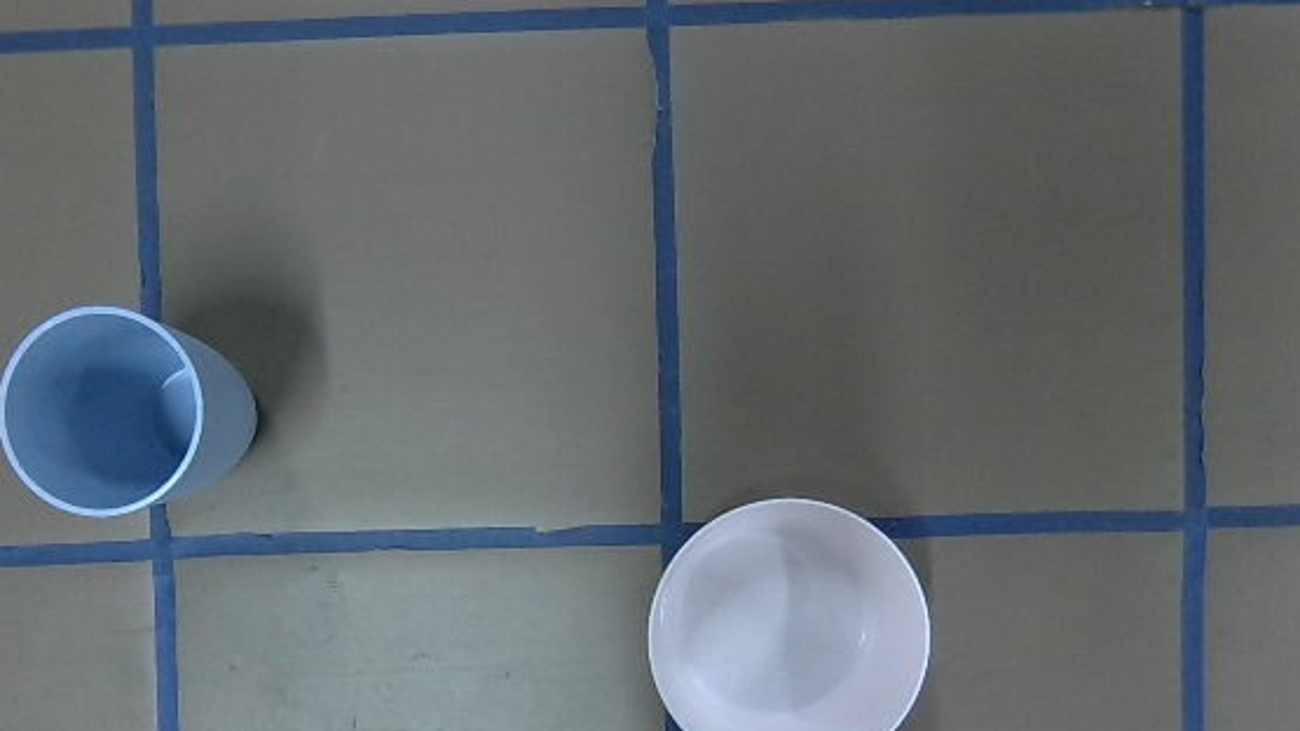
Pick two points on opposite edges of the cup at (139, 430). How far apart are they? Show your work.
Real size ≈ 9.1 cm
Edge pixels: (8, 364), (223, 472)
Size in the image = sqrt((223 - 8)^2 + (472 - 364)^2) = 241 px
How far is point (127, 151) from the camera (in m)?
0.508
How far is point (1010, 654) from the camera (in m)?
0.504
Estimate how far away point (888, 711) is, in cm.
46.7
